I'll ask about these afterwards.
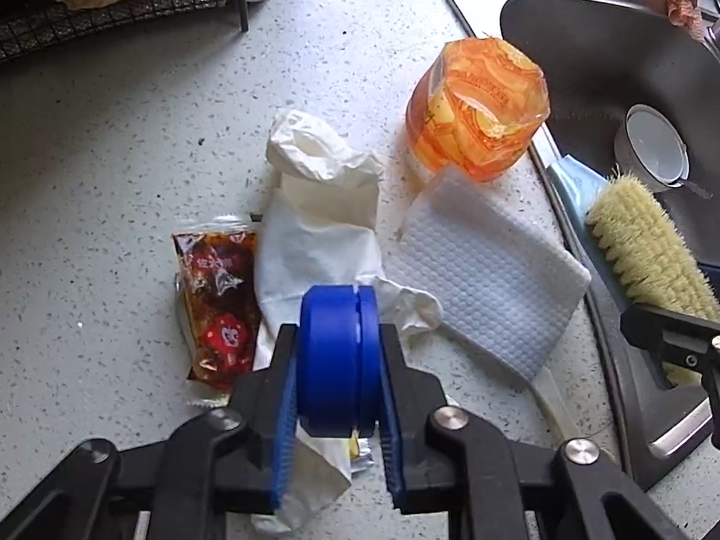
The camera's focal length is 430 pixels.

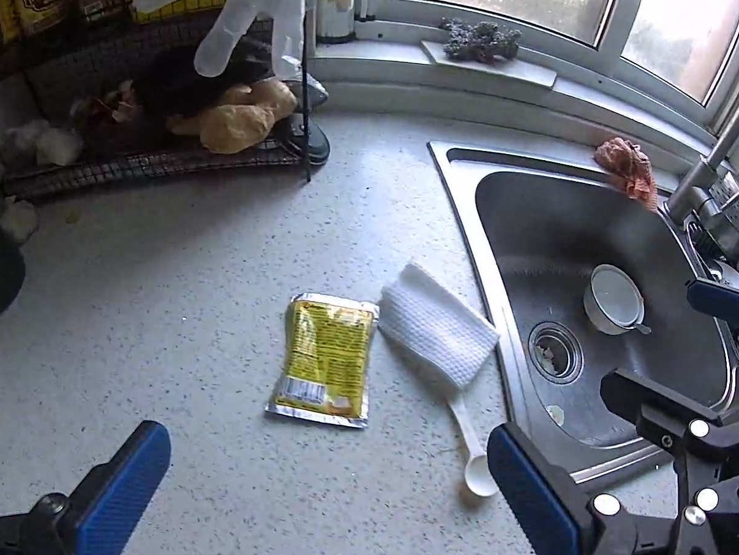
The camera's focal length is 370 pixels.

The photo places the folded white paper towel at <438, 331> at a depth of 26.3 cm.
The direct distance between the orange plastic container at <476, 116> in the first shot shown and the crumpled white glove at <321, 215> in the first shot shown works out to 7.7 cm.
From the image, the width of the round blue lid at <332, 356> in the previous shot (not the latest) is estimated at 2.0 cm.
